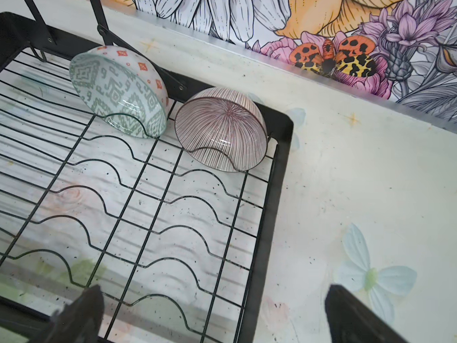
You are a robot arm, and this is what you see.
[request] Would the dish rack at x=45, y=205 be on the right or left hand side of a person looking over the camera's shoulder?
A: right
B: left
[reply] B
[request] Placing a thin print of this photo face up on a lightbox and looking down, which side would the dish rack at x=45, y=205 appear on: right or left?
A: right
B: left
[reply] B
